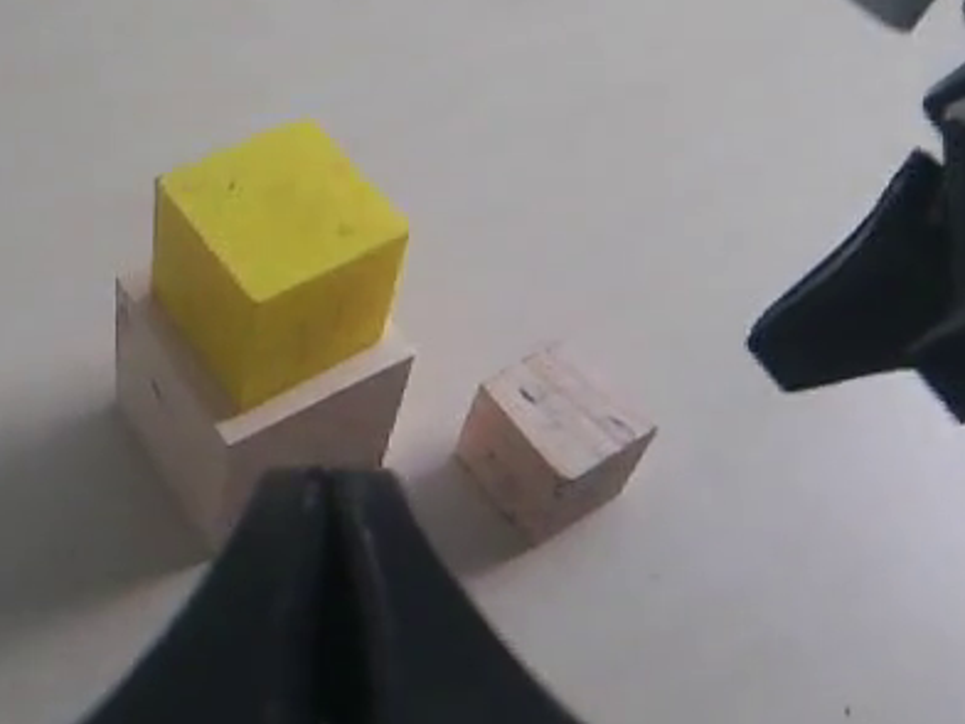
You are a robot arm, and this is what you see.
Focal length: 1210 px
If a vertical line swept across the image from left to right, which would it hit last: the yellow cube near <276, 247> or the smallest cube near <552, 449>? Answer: The smallest cube
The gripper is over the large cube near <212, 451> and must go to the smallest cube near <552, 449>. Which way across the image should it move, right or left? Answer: Right
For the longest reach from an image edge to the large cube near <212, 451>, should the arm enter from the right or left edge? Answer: Right
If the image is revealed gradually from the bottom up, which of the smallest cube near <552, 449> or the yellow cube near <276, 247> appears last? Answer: The yellow cube
